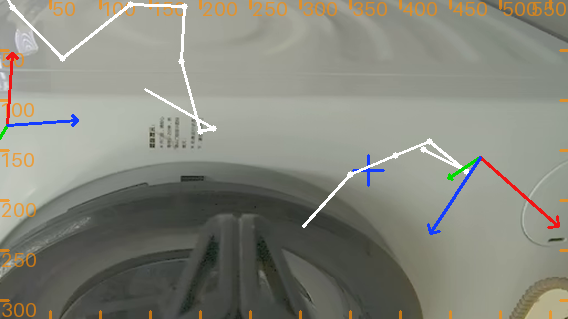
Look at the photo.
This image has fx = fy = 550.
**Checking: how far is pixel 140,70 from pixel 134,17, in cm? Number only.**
17.4

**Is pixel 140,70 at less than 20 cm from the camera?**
No.

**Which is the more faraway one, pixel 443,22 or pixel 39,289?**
pixel 443,22

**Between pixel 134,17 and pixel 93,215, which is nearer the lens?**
pixel 93,215

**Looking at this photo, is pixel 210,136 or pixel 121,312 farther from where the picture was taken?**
pixel 121,312

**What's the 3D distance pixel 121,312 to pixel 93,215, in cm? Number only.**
16.3

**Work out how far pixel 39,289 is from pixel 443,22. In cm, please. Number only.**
59.0

